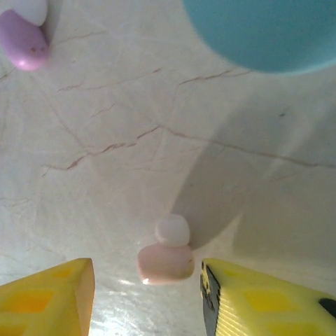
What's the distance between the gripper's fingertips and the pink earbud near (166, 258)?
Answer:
0.8 cm.
